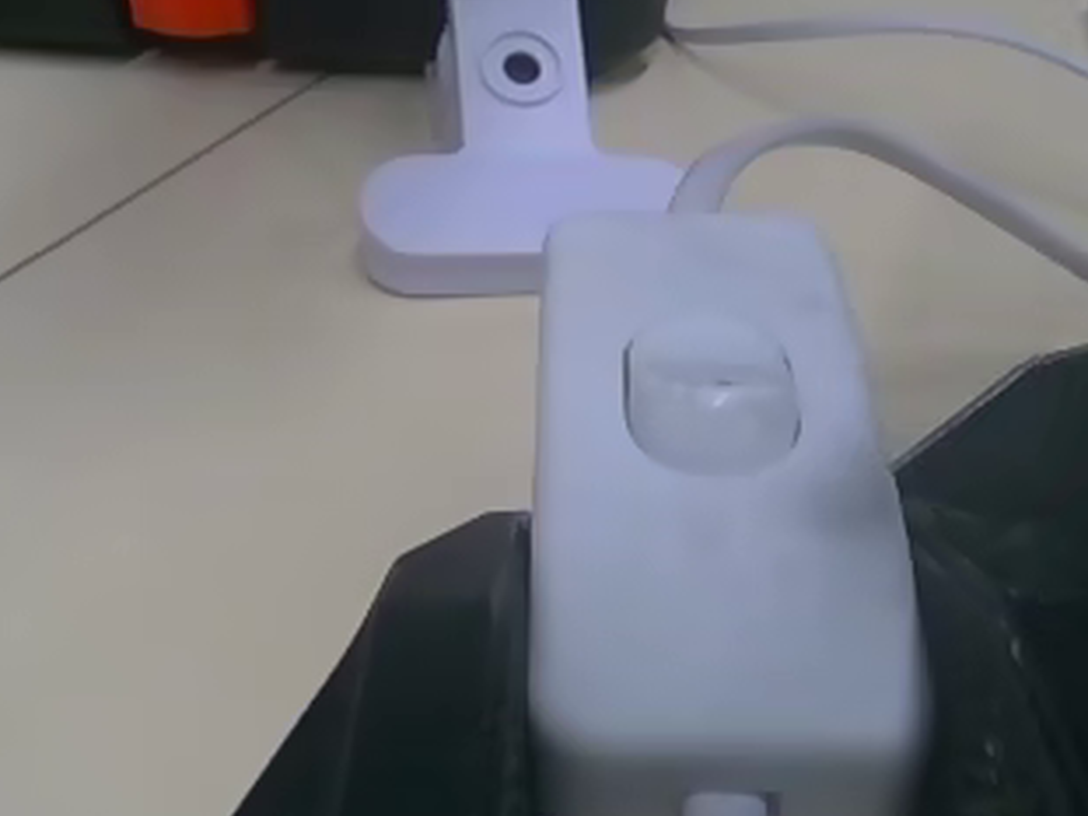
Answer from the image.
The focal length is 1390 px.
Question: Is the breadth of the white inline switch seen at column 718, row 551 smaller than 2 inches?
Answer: yes

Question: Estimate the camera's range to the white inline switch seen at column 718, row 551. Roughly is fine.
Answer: 3 inches

